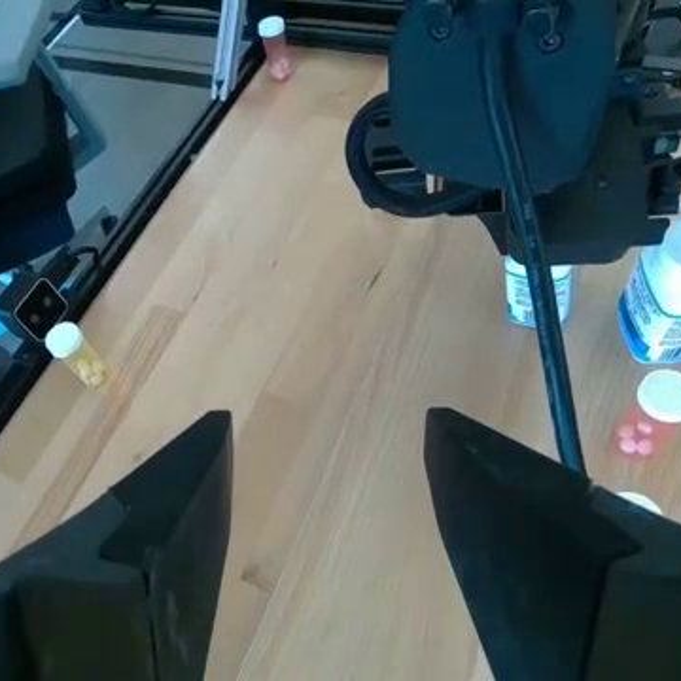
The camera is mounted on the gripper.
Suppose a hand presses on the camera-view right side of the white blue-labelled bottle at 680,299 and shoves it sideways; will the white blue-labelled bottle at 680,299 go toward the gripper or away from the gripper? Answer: Toward the gripper.
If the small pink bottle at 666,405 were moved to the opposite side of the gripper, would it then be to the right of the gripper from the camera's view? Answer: No.
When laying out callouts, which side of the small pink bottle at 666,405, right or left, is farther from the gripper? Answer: Right.
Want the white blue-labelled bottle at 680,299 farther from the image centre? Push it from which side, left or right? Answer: Left.
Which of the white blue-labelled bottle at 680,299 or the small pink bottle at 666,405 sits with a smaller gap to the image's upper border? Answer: The white blue-labelled bottle.
